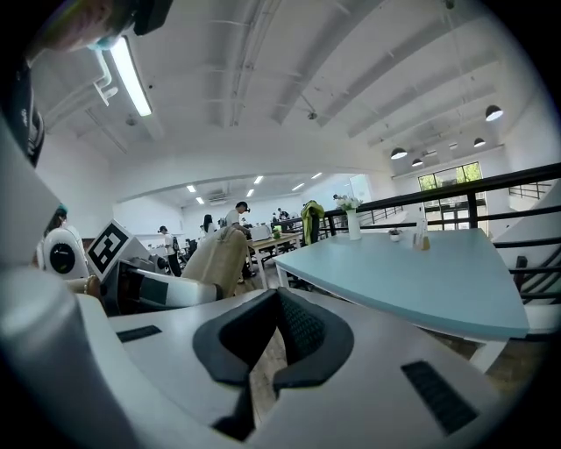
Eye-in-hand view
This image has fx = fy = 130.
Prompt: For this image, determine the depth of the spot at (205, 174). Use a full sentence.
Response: The estimated depth of the spot at (205, 174) from the camera is 7.6 feet.

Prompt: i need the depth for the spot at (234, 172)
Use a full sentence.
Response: The camera sees the spot at (234, 172) at a depth of 8.4 feet.

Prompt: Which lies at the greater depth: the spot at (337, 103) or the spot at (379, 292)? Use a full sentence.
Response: As for the spot at (337, 103) and the spot at (379, 292), the farther away is the spot at (337, 103).

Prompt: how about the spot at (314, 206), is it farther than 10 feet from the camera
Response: no

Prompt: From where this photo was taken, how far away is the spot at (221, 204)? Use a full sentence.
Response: Measured from the camera, the spot at (221, 204) is 17.5 feet away.

